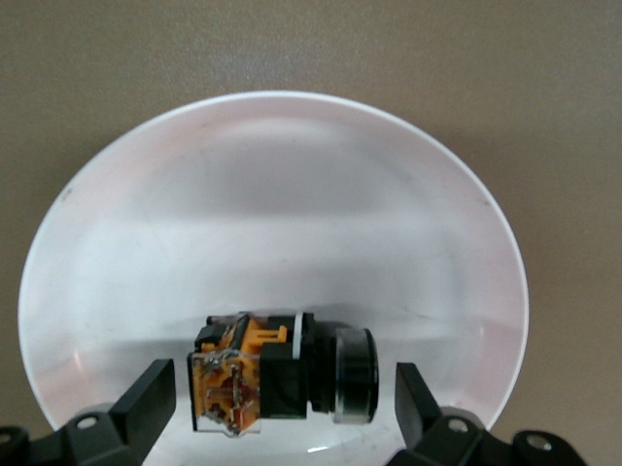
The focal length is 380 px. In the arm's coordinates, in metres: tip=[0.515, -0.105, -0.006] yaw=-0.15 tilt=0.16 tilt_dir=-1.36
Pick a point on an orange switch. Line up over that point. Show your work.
Orange switch: at (282, 375)
Going straight down, the gripper lands at: (288, 371)
Error right in the picture ≈ -0.002 m
Error up in the picture ≈ 0.020 m
Picture right, in the arm's axes = (cos(yaw), sin(yaw)) = (cos(-0.15), sin(-0.15)) = (0.989, -0.149)
Picture up, in the arm's axes = (-sin(yaw), cos(yaw)) = (0.149, 0.989)
Move = error right × picture right + error up × picture up = -0.002 × (0.989, -0.149) + 0.020 × (0.149, 0.989) = (0.001, 0.020) m
Target = tip + move = (0.515, -0.105) + (0.001, 0.020) = (0.516, -0.085) m
Distance to move = √(0.001² + 0.020²) = 0.02002 m
Lined up before the move (within 0.02 m)? 0.02002 ≥ 0.02, so no
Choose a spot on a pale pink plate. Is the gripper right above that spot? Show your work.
Pale pink plate: at (273, 215)
Going straight down, the gripper lands at: (288, 371)
Error right in the picture ≈ -0.004 m
Error up in the picture ≈ 0.071 m
Picture right, in the arm's axes = (cos(yaw), sin(yaw)) = (cos(-0.15), sin(-0.15)) = (0.989, -0.149)
Picture up, in the arm's axes = (-sin(yaw), cos(yaw)) = (0.149, 0.989)
Move = error right × picture right + error up × picture up = -0.004 × (0.989, -0.149) + 0.071 × (0.149, 0.989) = (0.007, 0.071) m
Target = tip + move = (0.515, -0.105) + (0.007, 0.071) = (0.522, -0.034) m
Distance to move = √(0.007² + 0.071²) = 0.071 m
Lined up (within 0.02 m)? 0.071 ≥ 0.02, so no
